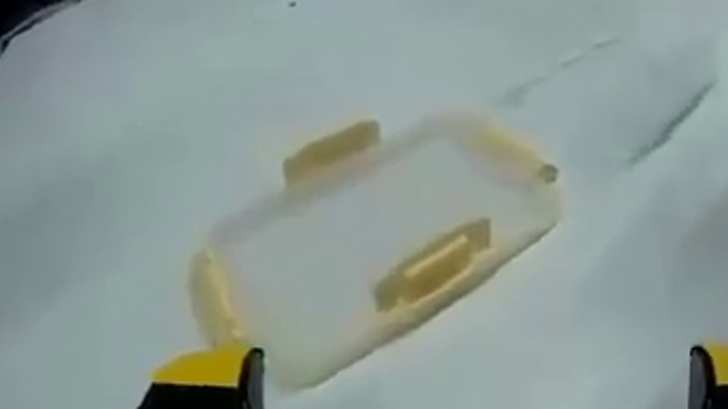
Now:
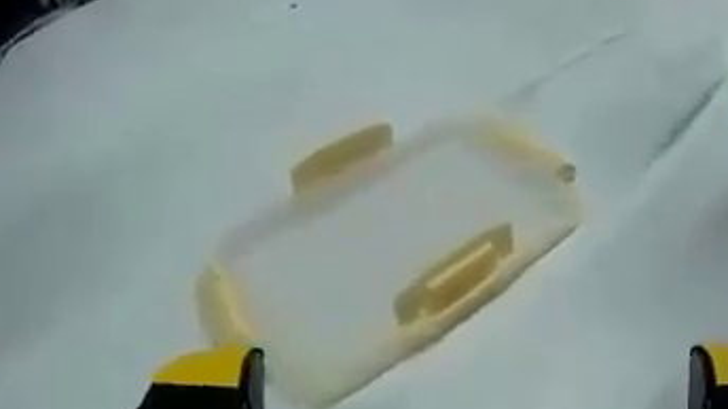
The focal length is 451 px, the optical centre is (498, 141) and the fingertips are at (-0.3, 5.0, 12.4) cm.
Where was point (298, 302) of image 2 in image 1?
[286, 290]
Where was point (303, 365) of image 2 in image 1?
[292, 353]
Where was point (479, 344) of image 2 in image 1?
[456, 334]
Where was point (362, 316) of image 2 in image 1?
[348, 306]
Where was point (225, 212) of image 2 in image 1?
[219, 203]
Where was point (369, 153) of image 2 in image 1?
[357, 149]
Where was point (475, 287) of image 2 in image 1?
[451, 278]
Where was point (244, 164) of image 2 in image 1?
[239, 156]
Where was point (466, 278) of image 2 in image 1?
[441, 269]
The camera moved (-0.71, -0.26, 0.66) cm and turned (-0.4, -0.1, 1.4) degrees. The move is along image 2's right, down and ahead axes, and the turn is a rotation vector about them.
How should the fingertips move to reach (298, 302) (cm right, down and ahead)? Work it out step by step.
In image 1: (286, 290)
Lens distortion: too large to triangulate
Depth by eye ≈ 18.0 cm
Right of the camera ≈ -9.0 cm
Down from the camera ≈ 7.2 cm
From the fingertips = (right, down, depth) - fingertips = (-9.0, 7.2, 18.0) - (-0.3, 5.0, 12.4) = (-8.7, 2.2, 5.6) cm
Between the fingers? no
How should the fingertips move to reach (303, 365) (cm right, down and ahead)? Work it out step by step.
In image 1: (292, 353)
Lens distortion: too large to triangulate
Depth by eye ≈ 15.6 cm
Right of the camera ≈ -8.0 cm
Down from the camera ≈ 9.2 cm
From the fingertips = (right, down, depth) - fingertips = (-8.0, 9.2, 15.6) - (-0.3, 5.0, 12.4) = (-7.7, 4.2, 3.2) cm
Between the fingers? no
